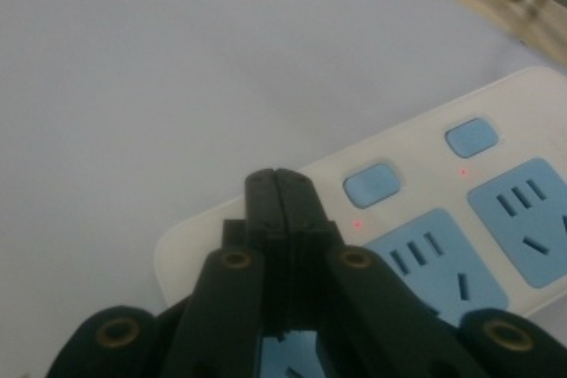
Query: How broad is the blue switch at (473, 137), in millimeters? Digits only.
Result: 11
